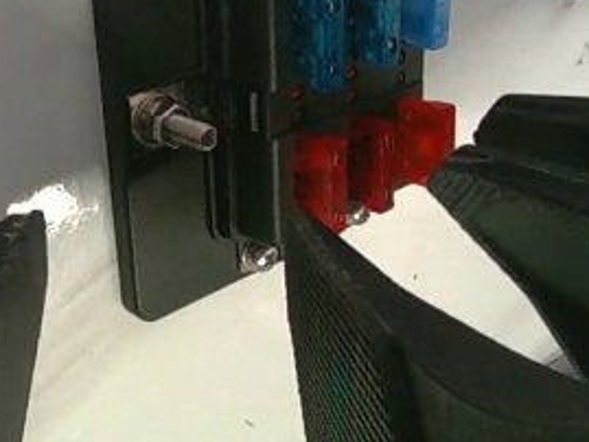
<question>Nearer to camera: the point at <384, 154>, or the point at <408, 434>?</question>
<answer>The point at <408, 434>.</answer>
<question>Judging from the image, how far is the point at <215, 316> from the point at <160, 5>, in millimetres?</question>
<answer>Around 75 millimetres.</answer>
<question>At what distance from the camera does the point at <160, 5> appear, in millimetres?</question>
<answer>Around 147 millimetres.</answer>
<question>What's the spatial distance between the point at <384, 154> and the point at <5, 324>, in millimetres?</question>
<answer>Around 83 millimetres.</answer>
